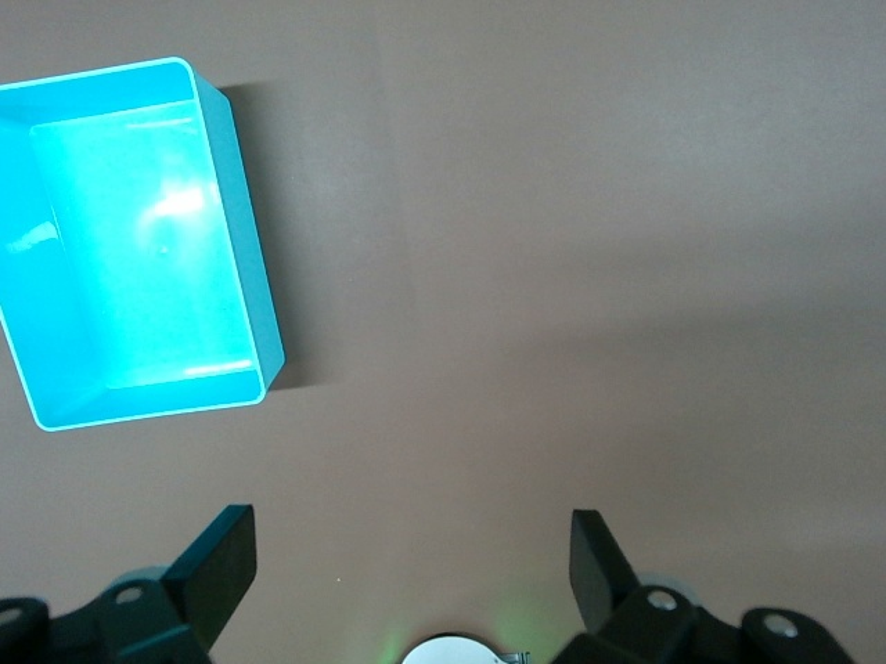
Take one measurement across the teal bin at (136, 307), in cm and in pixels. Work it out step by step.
Actual span ~ 33.0 cm
Opposite edges: (98, 70), (154, 415)
Span in pixels = sqrt((154 - 98)**2 + (415 - 70)**2) = 350 px
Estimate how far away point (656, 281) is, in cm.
59.8
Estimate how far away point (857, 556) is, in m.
0.680
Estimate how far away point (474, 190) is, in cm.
57.7
